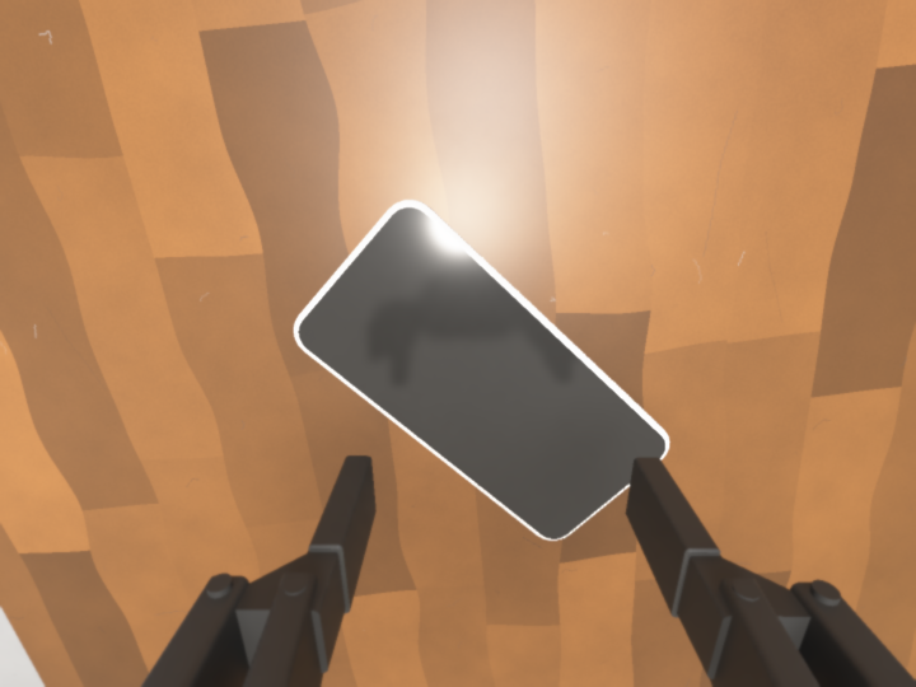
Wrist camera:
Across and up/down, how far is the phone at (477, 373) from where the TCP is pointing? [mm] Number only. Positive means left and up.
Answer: 6, 14
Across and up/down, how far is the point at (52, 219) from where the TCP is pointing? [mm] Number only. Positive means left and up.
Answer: 157, 69
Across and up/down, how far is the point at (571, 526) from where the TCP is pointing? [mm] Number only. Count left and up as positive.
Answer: -35, -57
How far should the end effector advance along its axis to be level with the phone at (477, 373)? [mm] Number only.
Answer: 48
